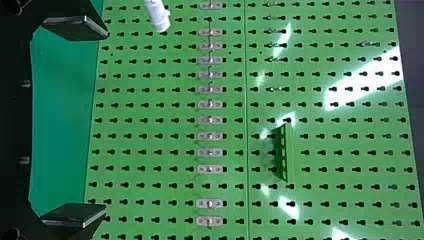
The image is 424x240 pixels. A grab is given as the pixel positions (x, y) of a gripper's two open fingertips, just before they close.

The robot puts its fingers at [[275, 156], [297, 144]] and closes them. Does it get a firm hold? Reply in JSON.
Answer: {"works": true}

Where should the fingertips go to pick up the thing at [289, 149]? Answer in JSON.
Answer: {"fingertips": [[275, 153], [297, 151]]}

